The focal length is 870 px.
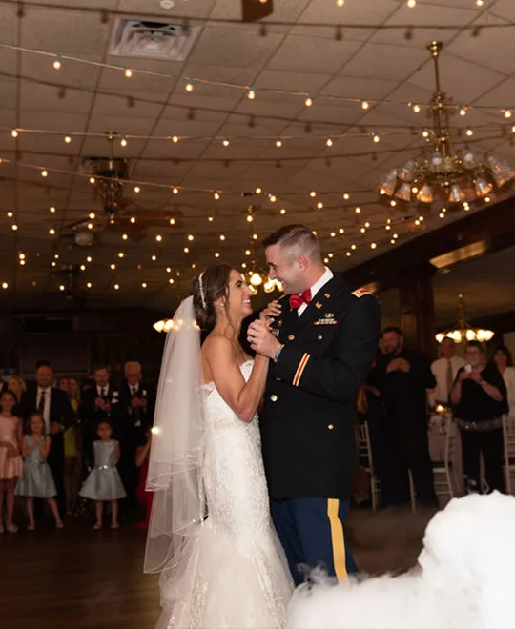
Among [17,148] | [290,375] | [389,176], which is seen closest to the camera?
[290,375]

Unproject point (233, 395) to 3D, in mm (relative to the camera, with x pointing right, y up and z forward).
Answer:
(-81, -270, 2922)

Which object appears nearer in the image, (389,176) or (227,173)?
(389,176)

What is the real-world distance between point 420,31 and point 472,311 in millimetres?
13178

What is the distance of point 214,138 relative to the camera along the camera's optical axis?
24.3ft

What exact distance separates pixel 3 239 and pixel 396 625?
10.5 m

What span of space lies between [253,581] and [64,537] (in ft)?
15.1

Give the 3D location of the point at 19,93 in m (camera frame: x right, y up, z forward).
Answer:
(-1.73, 1.60, 6.34)

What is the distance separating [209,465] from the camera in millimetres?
3096

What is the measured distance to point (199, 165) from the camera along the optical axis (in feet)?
26.7

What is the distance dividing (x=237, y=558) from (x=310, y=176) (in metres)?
5.99

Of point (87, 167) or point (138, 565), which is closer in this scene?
point (138, 565)

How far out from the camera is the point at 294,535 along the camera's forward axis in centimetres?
277

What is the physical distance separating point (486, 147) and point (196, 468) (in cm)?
517

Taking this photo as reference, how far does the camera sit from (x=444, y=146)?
5.73m

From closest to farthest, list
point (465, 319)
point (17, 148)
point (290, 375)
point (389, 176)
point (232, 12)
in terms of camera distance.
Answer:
1. point (290, 375)
2. point (232, 12)
3. point (389, 176)
4. point (17, 148)
5. point (465, 319)

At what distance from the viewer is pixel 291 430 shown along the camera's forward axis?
2.73 m

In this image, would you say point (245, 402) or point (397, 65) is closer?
point (245, 402)

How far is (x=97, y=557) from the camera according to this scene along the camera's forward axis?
593 centimetres

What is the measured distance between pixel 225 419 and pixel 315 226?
740 cm

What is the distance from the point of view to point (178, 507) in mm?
3150

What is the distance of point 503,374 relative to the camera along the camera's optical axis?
28.7ft

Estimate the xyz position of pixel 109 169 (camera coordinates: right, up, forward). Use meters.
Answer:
(-1.32, 1.29, 7.75)
